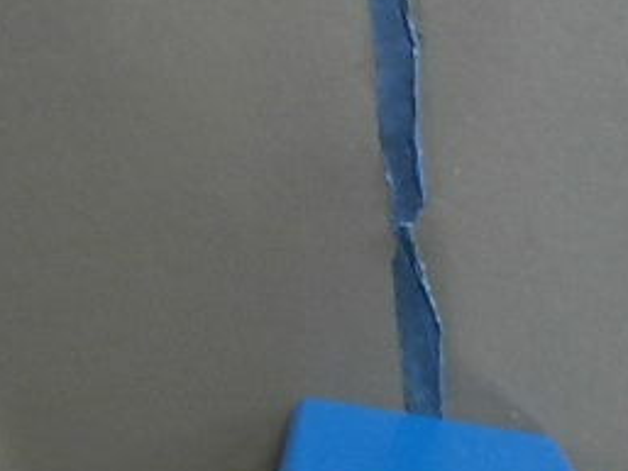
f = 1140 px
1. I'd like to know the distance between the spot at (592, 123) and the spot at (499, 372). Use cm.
5.0cm.
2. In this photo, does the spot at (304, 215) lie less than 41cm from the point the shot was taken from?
Yes.
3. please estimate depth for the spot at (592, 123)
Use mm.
212mm.
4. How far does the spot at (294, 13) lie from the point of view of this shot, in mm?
211mm.
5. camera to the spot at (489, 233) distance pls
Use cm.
21.5cm.
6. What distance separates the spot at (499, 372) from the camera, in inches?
8.6in.
